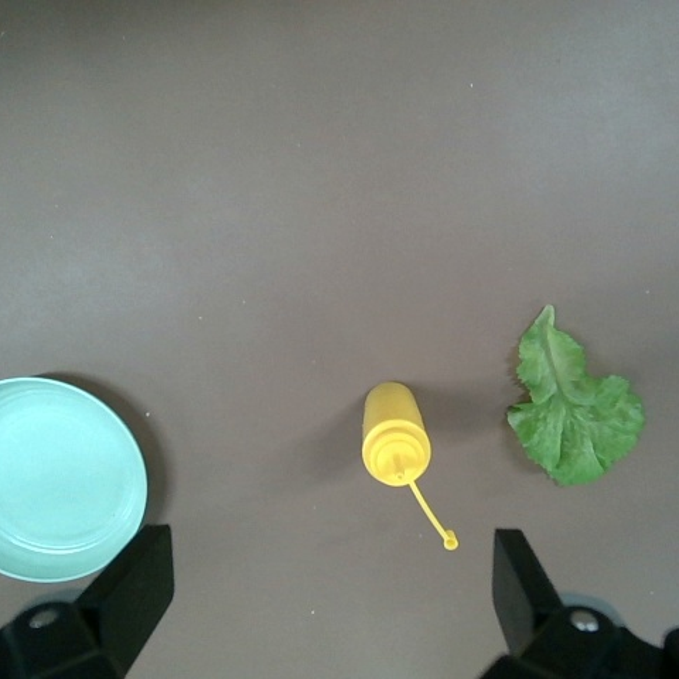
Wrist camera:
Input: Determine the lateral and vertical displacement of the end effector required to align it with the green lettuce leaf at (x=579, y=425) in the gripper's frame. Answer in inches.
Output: 8.1 in right, then 2.3 in down
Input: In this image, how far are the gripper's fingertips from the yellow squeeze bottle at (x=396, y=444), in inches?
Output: 8.1 in
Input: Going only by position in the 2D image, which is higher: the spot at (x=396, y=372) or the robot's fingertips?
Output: the spot at (x=396, y=372)
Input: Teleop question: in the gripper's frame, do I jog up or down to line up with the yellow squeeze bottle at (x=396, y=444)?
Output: down
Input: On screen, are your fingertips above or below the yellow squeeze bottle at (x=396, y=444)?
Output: below
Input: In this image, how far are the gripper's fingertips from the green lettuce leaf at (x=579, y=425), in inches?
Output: 15.9 in
